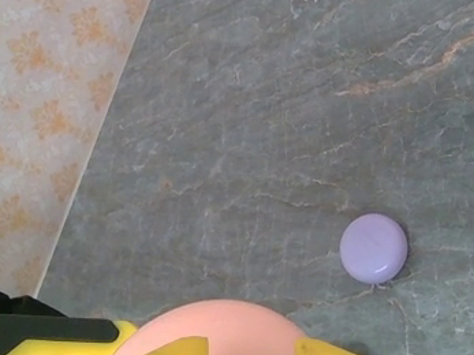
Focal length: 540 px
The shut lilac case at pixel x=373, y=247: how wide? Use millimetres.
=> 48
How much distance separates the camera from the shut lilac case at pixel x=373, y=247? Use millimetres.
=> 370
